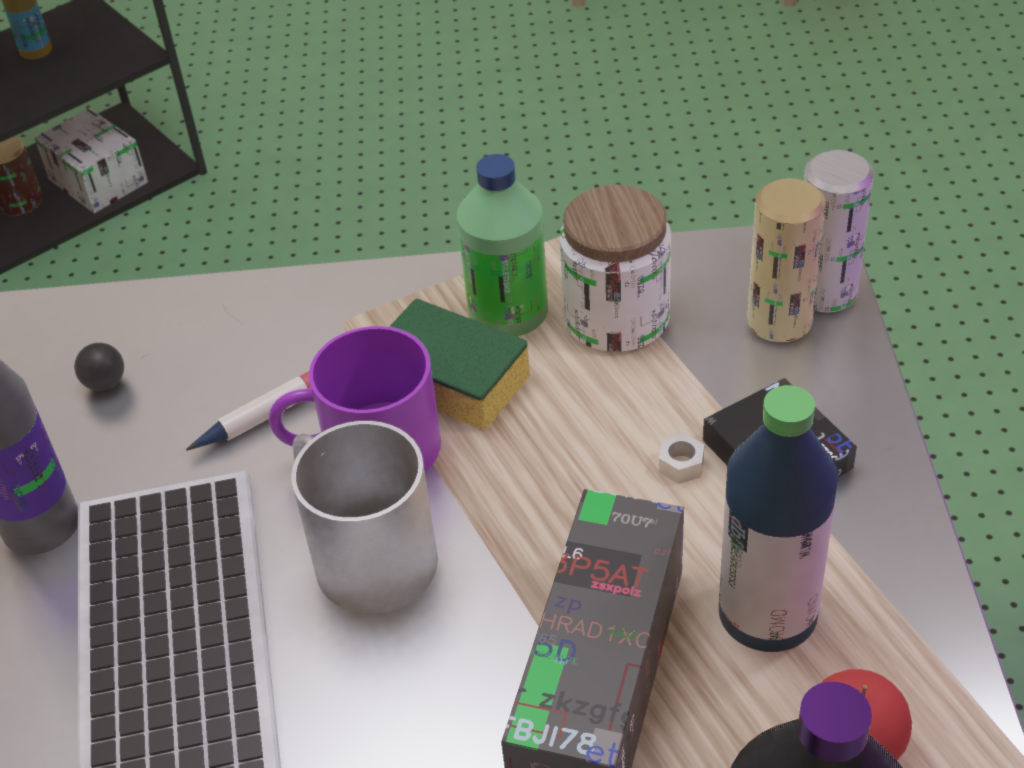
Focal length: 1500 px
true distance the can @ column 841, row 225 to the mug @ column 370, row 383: 39.1 centimeters.
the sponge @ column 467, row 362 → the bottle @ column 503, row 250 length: 9.3 centimeters.
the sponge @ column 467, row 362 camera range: 118.2 centimeters.
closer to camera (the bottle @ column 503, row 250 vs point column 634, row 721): Point column 634, row 721.
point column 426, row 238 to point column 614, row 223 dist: 116.6 centimeters.
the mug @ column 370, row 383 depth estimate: 119.0 centimeters.
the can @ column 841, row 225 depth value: 118.1 centimeters.
